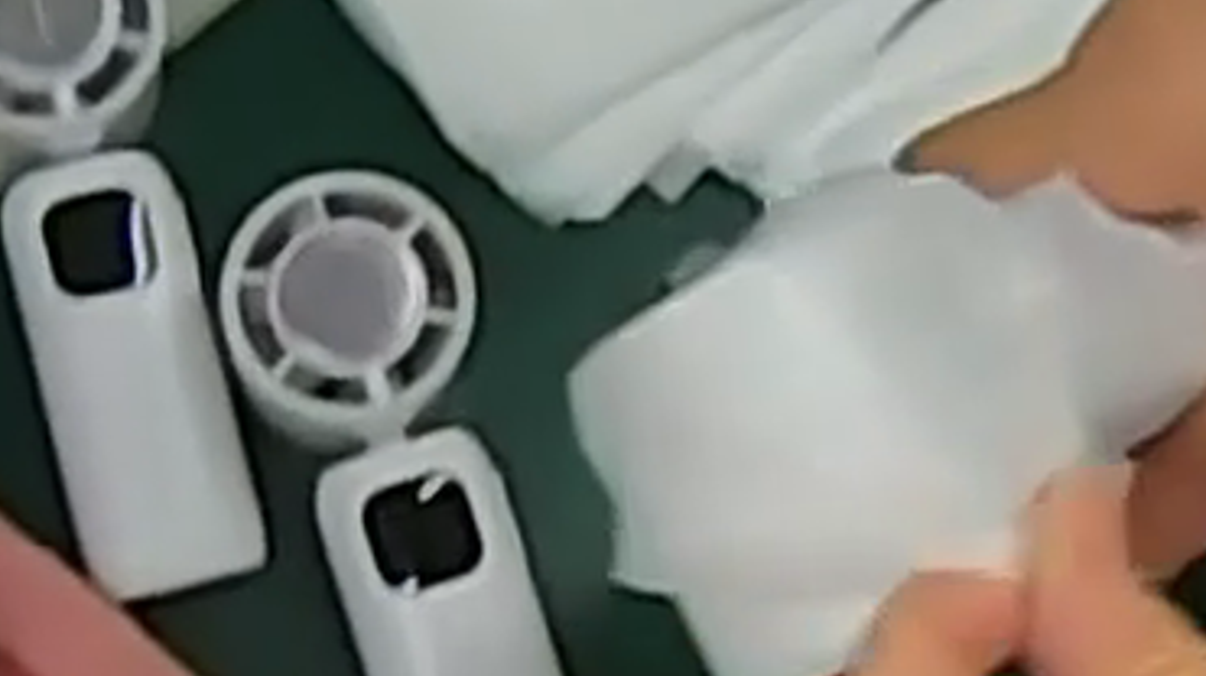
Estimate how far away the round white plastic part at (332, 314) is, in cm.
52.5
